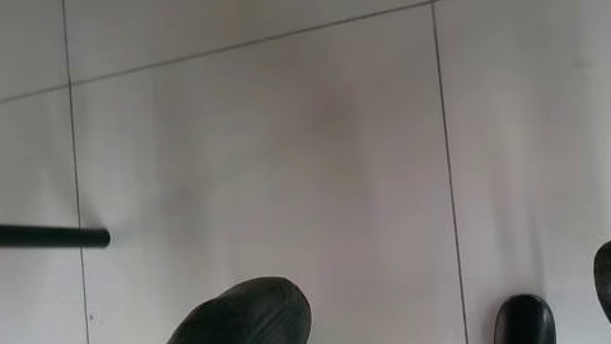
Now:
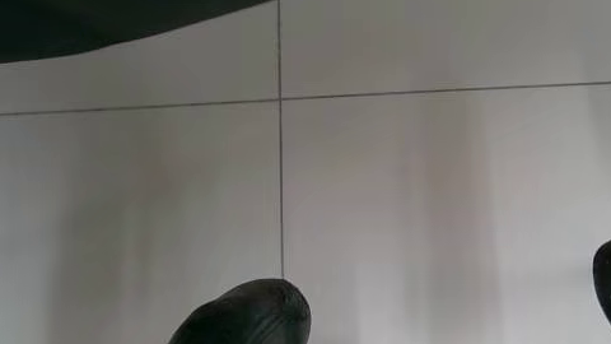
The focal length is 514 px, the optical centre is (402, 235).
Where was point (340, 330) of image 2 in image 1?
[520, 253]
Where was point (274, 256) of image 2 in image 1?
[444, 174]
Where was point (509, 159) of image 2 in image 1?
out of view
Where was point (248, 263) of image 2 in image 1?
[414, 186]
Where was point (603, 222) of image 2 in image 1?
out of view
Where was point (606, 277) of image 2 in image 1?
on the gripper
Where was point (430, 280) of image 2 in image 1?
out of view
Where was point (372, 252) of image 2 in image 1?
[551, 164]
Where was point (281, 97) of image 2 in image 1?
out of view
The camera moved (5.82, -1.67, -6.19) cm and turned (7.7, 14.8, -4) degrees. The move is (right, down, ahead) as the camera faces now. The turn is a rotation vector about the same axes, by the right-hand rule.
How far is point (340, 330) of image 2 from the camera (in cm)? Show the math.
Match in image 1: (520, 253)
Lens distortion: small
Corrected for the turn = (520, 253) rotated by (-7.7, -14.8, 4) degrees = (382, 325)
Disparity in x = 382 − 340 = 42 px
Pixels from centre = 382 − 402 = -20 px
Depth = (focal length × move right − pixels from centre × move ahead) / disparity = (514 × 5.82 − (-20) × (-6.19)) / 42 = (2991.48 − 123.8) / 42 = 2867.68 / 42 = 68.3 cm
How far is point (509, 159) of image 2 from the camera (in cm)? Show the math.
Match in image 1: out of view, so can't triangulate
Depth by eye ≈ 72.1 cm
